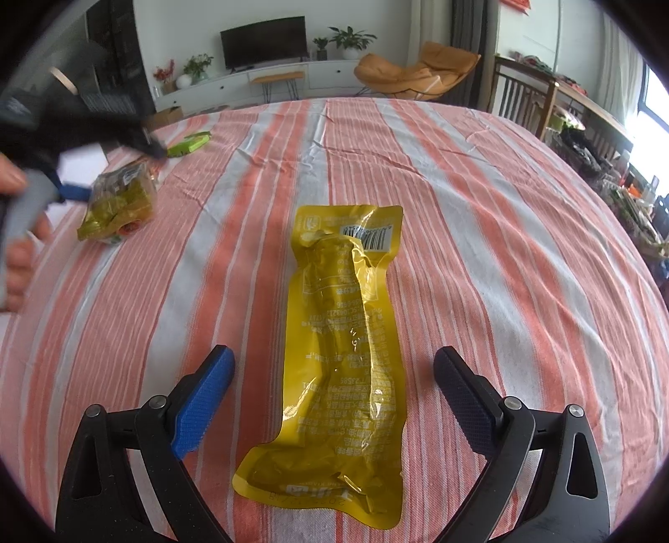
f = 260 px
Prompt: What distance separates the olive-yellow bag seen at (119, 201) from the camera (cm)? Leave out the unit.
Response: 13.6

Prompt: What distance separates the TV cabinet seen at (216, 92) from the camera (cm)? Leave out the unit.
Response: 188.6

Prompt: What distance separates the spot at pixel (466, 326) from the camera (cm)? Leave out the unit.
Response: 11.8

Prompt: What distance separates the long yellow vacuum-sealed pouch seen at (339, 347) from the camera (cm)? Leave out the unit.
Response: 10.0

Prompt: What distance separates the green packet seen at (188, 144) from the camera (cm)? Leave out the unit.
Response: 26.5

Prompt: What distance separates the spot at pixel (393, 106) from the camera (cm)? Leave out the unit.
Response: 34.4

